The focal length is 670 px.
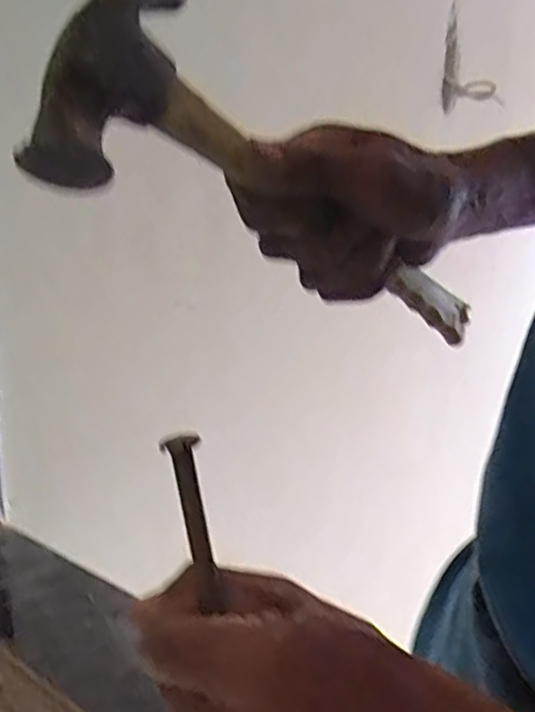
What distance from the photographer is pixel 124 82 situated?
0.252 meters

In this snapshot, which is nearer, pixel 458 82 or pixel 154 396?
pixel 154 396

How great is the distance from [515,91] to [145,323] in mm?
983

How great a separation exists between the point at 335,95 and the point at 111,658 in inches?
34.08

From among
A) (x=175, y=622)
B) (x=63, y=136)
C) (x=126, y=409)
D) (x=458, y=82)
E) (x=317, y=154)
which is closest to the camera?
(x=63, y=136)

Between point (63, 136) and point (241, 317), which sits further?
point (241, 317)

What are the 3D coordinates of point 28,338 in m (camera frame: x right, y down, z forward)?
(-0.211, -0.015, 0.595)

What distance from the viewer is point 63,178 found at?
243 mm

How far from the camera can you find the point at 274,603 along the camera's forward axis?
0.267 m

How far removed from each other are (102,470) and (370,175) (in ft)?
1.552

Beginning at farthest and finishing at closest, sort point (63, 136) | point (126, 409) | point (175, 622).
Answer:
1. point (126, 409)
2. point (175, 622)
3. point (63, 136)

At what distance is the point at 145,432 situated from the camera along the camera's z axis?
0.723 meters

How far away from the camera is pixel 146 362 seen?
0.716 meters

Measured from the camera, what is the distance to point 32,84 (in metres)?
0.657

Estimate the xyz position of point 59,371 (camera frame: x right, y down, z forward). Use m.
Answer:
(-0.197, 0.015, 0.638)

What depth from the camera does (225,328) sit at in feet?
2.573

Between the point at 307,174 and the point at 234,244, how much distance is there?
458mm

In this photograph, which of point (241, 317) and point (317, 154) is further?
point (241, 317)

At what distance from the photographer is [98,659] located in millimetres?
416

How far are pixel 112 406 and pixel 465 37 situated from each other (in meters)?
0.980

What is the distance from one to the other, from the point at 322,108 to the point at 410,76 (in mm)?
259

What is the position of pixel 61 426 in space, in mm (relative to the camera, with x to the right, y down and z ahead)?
(-199, 69, 650)

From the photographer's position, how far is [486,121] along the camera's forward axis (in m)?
1.281
